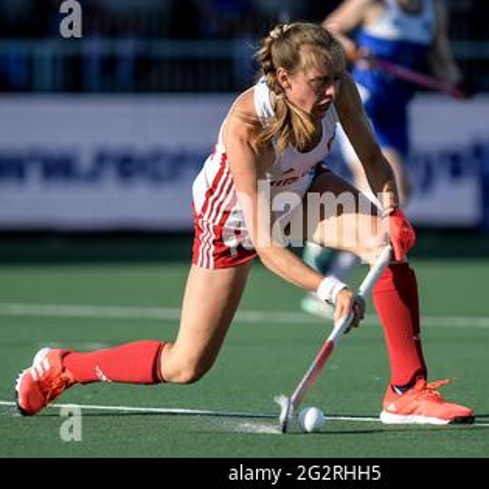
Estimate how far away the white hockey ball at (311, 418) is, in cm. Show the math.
Edges: (297, 419), (324, 419)
Real size ≈ 10.1 cm
Size in pixels = 324 - 297 = 27 px
Focal length ≈ 1690 px
Depth = focal length × real size / size in pixels = 1690 × 10.1 / 27 = 632.2 cm
